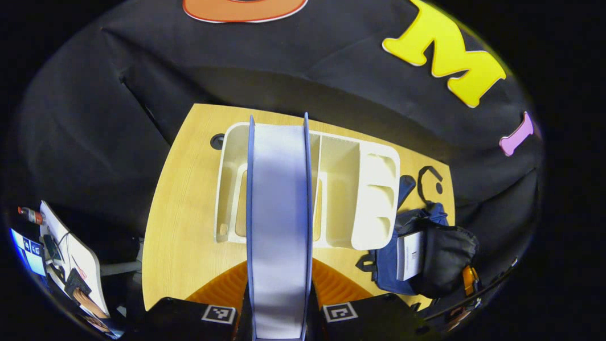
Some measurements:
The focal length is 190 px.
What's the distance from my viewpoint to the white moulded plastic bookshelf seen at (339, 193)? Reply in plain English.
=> Its depth is about 394 mm.
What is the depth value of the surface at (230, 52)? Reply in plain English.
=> Approximately 293 mm.
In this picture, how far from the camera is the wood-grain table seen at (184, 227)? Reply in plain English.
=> Close to 335 mm.
